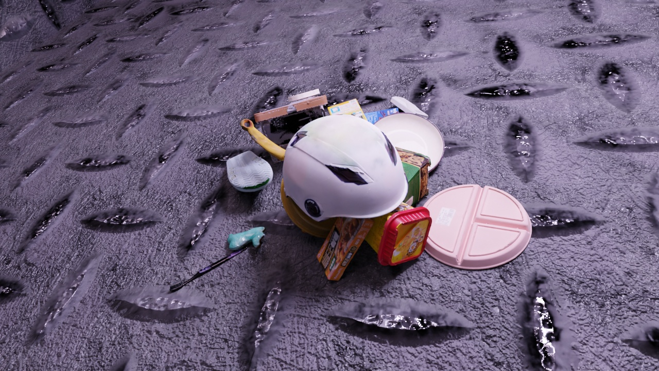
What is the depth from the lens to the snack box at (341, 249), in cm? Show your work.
Edge pixels: (365, 218), (328, 279)
Actual span across the view: about 14.2 cm
Apparent span = sqrt((365 - 328)^2 + (279 - 218)^2) = 71 px
Focal length: about 470 px
Depth = focal length * actual span / apparent span = 470 * 14.2 / 71 = 94.0 cm
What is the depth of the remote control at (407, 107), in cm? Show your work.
Edge pixels: (392, 96), (426, 118)
Actual span across the view: about 11.3 cm
Apparent span = sqrt((426 - 392)^2 + (118 - 96)^2) = 40 px
Depth = focal length * actual span / apparent span = 470 * 11.3 / 40 = 132.8 cm
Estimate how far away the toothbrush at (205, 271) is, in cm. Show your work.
Edge pixels: (169, 290), (248, 247)
Actual span across the view: about 19.9 cm
Apparent span = sqrt((248 - 169)^2 + (290 - 247)^2) = 90 px
Depth = focal length * actual span / apparent span = 470 * 19.9 / 90 = 103.9 cm
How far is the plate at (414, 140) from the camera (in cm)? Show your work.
Edge pixels: (379, 119), (438, 163)
Actual span across the view: about 18.1 cm
Apparent span = sqrt((438 - 379)^2 + (163 - 119)^2) = 74 px
Depth = focal length * actual span / apparent span = 470 * 18.1 / 74 = 115.0 cm
